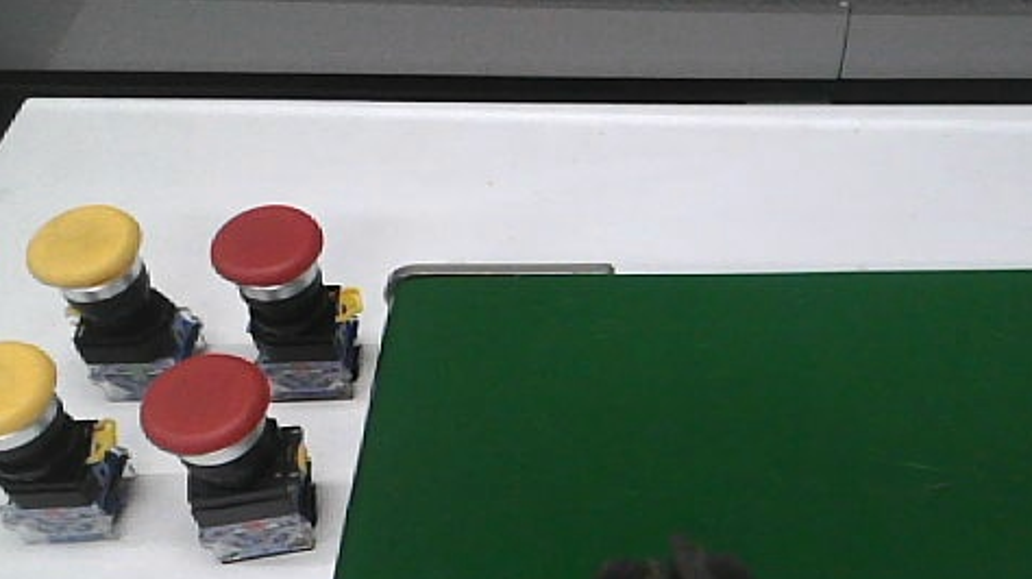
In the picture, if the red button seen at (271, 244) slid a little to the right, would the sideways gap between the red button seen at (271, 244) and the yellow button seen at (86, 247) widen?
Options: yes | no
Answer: yes
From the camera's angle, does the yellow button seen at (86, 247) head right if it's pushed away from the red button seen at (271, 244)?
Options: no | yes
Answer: no
